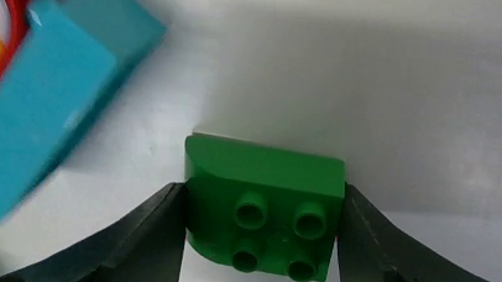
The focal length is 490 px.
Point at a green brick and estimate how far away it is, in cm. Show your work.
Location: (263, 204)
Endpoints: (245, 272), (268, 147)
Apparent size = √((268 - 245)² + (272 - 147)²) = 127 px
Real size ≈ 3.7 cm
Distance from the camera = focal length · real size / apparent size = 490 · 3.7 / 127 = 14.3 cm
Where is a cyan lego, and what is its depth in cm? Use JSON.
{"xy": [90, 35], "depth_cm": 10.5}
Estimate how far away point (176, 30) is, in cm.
13.4
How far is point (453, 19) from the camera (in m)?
0.124
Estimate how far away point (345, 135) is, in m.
0.141
